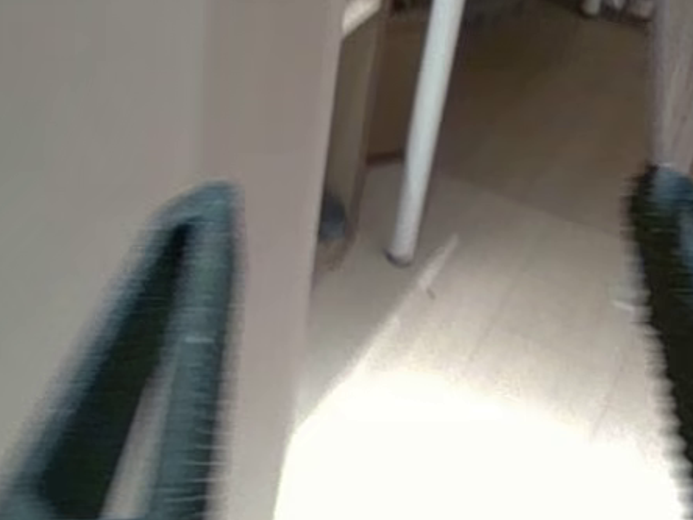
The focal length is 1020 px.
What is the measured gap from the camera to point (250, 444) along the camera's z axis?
73.8 centimetres

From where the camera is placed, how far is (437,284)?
156.3 cm

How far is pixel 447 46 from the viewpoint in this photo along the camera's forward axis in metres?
1.33

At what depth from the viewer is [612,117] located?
1.99 meters

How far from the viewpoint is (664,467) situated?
1345 mm

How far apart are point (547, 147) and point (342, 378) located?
2.335 ft

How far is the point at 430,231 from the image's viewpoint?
1659 millimetres

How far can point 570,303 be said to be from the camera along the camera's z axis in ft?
5.13

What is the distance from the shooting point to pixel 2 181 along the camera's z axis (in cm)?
39.2

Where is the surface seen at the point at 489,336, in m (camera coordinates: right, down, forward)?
(0.214, 0.112, 1.491)

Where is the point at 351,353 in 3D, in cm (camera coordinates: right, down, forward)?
(1.4, 13.2, 143.9)

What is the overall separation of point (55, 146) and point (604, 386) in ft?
3.81

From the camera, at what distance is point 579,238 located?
169.0 centimetres

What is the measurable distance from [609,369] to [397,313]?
1.036ft

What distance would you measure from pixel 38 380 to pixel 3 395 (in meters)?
0.02

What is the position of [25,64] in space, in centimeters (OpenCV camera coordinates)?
(-11.5, -7.1, 37.2)
